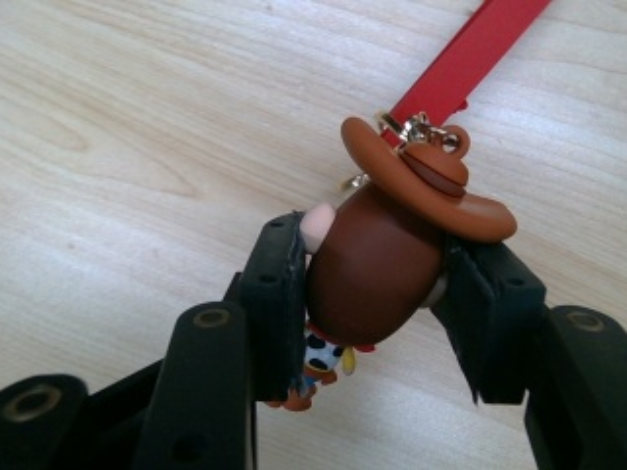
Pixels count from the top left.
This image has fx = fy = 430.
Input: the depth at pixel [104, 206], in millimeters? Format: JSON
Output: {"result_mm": 177}
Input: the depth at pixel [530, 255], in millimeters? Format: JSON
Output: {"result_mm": 171}
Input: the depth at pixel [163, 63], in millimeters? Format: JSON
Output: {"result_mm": 174}
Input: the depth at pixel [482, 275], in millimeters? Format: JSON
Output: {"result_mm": 80}
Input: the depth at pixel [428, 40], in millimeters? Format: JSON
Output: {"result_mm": 168}
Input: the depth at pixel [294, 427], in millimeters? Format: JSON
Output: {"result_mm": 178}
